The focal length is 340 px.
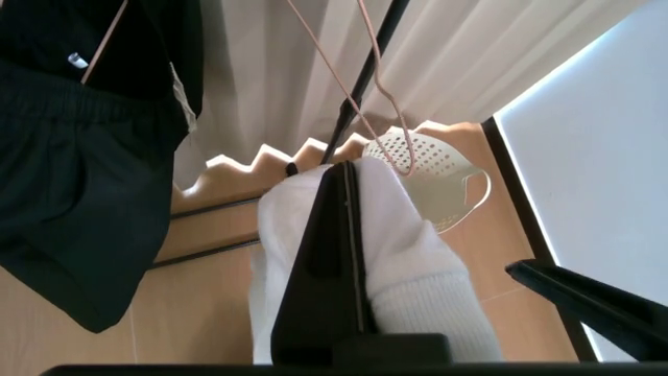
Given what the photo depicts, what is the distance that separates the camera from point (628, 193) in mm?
1103

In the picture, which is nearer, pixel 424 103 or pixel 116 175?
pixel 116 175

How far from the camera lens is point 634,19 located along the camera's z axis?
3.371ft

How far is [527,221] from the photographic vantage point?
4.960ft

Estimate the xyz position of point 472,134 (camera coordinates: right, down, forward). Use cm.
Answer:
(69.9, -25.4, 167.4)

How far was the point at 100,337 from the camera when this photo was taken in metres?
1.079

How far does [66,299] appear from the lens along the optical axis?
44.9 cm

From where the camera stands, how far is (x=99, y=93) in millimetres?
343

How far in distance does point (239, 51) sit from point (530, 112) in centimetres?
122.2

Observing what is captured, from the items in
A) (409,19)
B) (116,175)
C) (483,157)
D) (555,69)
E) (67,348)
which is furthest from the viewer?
(483,157)

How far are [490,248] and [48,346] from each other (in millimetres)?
1643

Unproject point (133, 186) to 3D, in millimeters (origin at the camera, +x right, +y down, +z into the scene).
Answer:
(-244, 1, 422)

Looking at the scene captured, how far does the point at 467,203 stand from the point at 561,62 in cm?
63.3

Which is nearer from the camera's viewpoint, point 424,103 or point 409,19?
point 409,19

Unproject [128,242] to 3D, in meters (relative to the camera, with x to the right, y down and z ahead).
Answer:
(-0.296, 0.084, 0.500)

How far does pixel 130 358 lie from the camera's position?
1073 millimetres

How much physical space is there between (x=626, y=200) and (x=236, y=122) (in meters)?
1.288

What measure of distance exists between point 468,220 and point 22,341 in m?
1.650

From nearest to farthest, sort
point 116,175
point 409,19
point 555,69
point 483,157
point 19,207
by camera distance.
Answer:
1. point 19,207
2. point 116,175
3. point 409,19
4. point 555,69
5. point 483,157

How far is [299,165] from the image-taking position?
56.06 inches

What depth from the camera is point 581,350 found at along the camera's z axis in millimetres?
1358

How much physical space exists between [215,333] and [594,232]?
4.579 ft

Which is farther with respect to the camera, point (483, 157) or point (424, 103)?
point (483, 157)
